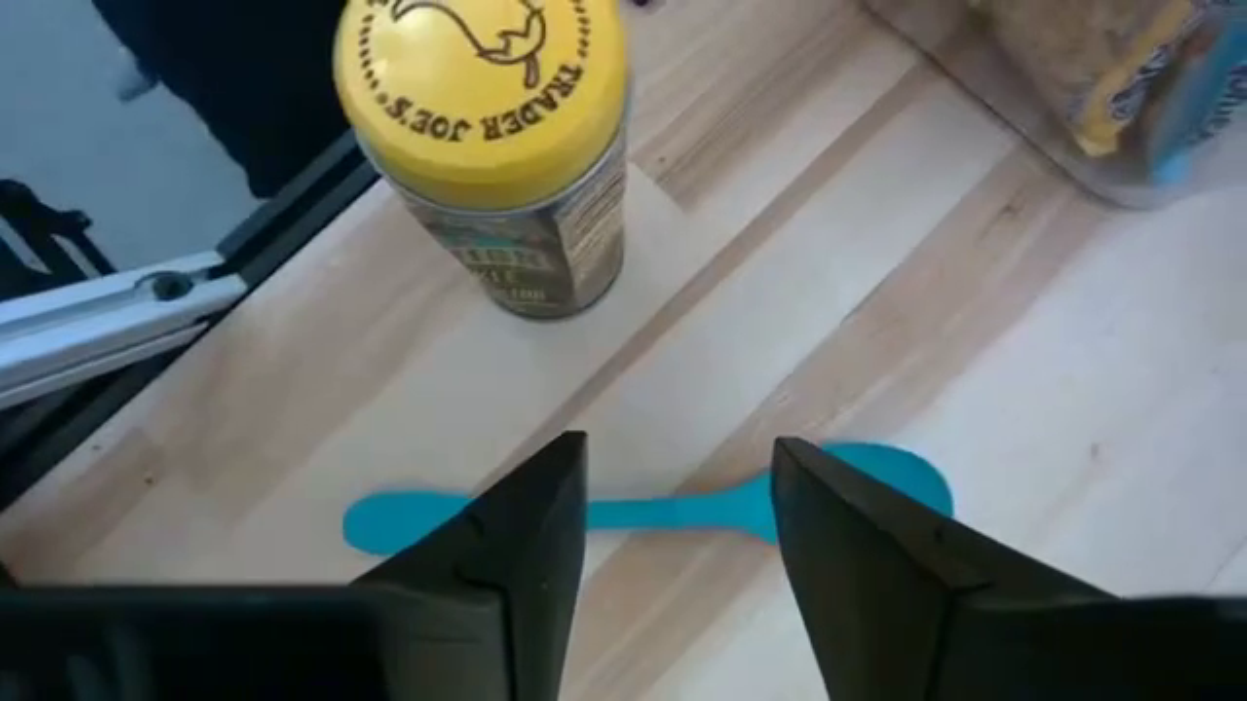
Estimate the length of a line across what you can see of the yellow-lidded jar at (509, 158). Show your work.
True size ≈ 4.4 cm
Edges: (373, 158), (624, 158)
Apparent size = 624 - 373 = 251 px
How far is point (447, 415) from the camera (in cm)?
20.1
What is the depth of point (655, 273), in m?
0.207
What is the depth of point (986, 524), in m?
0.195
